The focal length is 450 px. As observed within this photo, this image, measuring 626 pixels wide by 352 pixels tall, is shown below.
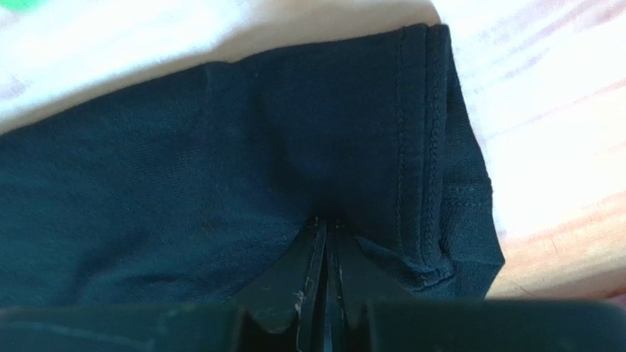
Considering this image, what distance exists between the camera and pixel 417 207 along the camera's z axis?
0.429ft

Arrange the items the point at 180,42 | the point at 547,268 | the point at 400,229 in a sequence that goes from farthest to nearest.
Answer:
the point at 547,268, the point at 400,229, the point at 180,42

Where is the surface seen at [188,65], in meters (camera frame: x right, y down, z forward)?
(-0.033, -0.029, 0.118)

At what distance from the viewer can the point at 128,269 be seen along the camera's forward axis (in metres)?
0.16

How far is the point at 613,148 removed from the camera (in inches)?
5.26

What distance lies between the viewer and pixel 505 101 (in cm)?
12.4

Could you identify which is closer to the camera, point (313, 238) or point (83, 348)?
point (83, 348)

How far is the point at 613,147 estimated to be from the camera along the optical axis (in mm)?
134

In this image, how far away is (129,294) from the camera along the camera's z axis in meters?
0.17

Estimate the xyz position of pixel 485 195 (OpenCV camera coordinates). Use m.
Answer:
(0.054, 0.006, 0.140)

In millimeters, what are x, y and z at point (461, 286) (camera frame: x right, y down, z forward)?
(54, 40, 160)

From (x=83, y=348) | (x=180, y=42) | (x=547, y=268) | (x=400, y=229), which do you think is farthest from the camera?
(x=547, y=268)

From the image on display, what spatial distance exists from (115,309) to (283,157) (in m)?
0.10

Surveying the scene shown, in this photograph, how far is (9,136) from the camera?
131mm

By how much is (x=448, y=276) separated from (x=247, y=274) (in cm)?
7.1

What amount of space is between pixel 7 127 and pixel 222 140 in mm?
62

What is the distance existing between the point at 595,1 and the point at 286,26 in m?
0.08

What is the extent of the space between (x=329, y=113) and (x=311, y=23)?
0.02 m

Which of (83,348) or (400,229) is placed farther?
(400,229)

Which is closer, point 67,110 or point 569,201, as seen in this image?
point 67,110

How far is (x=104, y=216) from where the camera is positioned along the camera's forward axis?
0.14m

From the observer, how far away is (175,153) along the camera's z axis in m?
0.13

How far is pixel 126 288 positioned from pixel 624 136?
0.567ft
